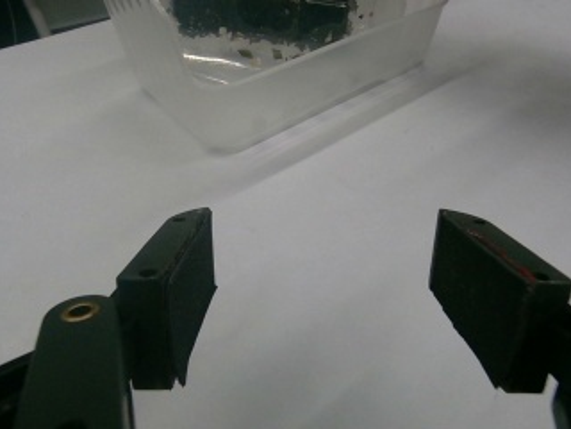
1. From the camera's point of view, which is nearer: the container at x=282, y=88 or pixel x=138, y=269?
Pixel x=138, y=269
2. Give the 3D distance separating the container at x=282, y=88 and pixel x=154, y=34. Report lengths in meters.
Approximately 0.078 meters
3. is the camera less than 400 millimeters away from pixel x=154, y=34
Yes
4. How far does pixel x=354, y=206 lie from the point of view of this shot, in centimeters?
Approximately 22.2 centimeters
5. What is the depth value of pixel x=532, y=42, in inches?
Approximately 14.2 inches
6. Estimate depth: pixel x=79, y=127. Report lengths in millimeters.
Approximately 278 millimeters
